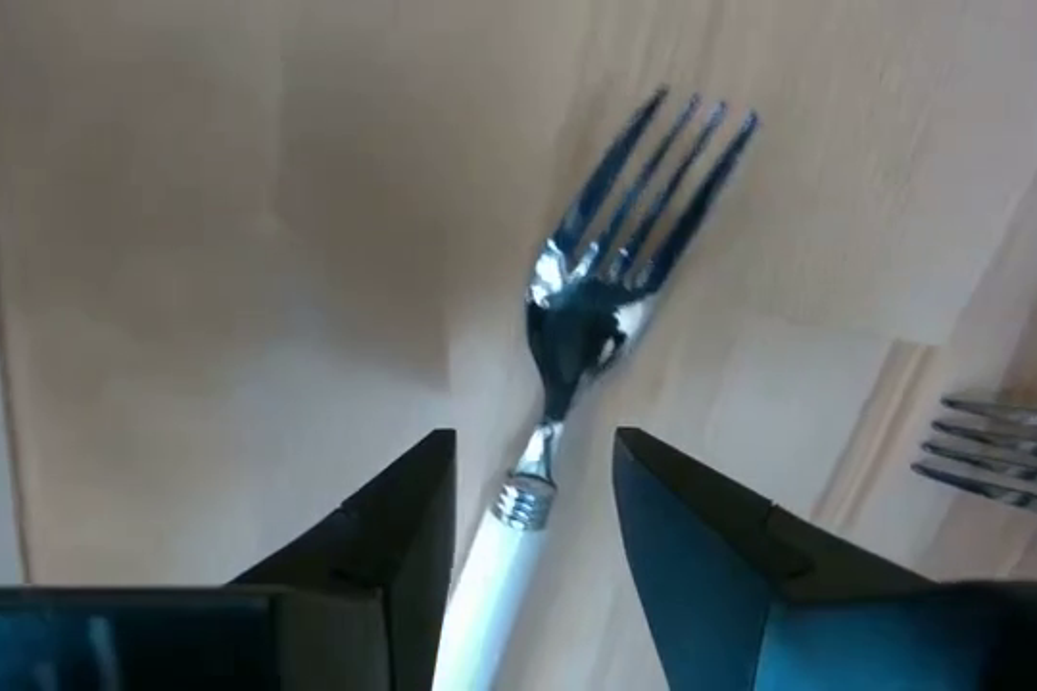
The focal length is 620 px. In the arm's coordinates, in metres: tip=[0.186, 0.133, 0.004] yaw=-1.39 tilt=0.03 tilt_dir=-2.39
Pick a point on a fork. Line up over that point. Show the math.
Fork: pixel (1011, 452)
Where the gripper would land: (533, 414)
Error right in the image ~ 0.105 m
Error up in the image ~ -0.013 m
Image right, in the arm's axes = (cos(yaw), sin(yaw)) = (cos(-1.39), sin(-1.39)) = (0.180, -0.984)
Image up, in the arm's axes = (-sin(yaw), cos(yaw)) = (0.984, 0.180)
Move = error right * image right + error up * image up = 0.105 * (0.180, -0.984) + (-0.013) * (0.984, 0.180) = (0.006, -0.106) m
New position = tip + move = (0.186, 0.133) + (0.006, -0.106) = (0.192, 0.027) m
Length of the move = sqrt(0.006**2 + (-0.106)**2) = 0.106 m
Lined up to begin with (within 0.02 m)? 0.106 >= 0.02, so no
